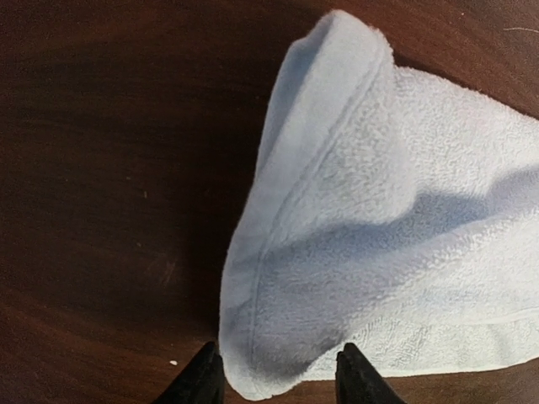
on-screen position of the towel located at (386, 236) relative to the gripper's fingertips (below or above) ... above
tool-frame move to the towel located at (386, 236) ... right: 4.3 centimeters; up: 3.3 centimeters; forward: 3.1 centimeters
